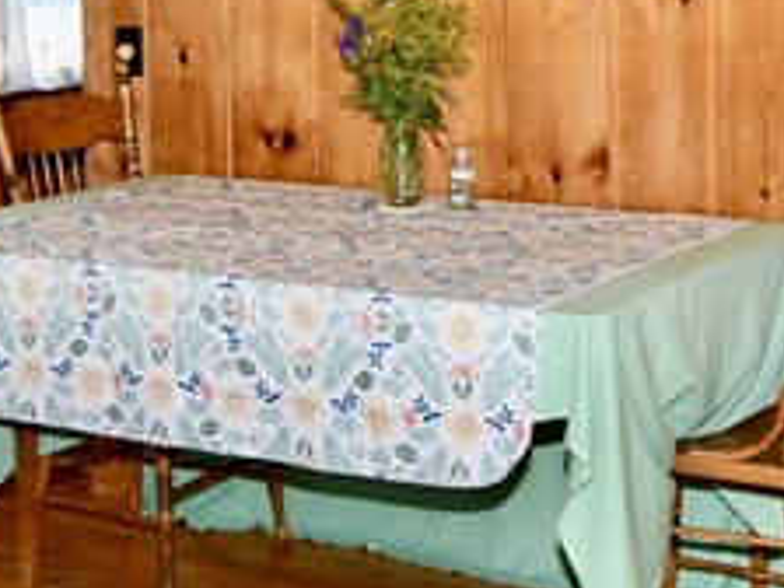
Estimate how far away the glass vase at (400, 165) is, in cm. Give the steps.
Edges: (402, 123), (402, 208)
Physical size ~ 17.3 cm
Apparent size = 208 - 123 = 85 px
Focal length ~ 2270 px
Distance = focal length * physical size / apparent size = 2270 * 17.3 / 85 = 462.0 cm
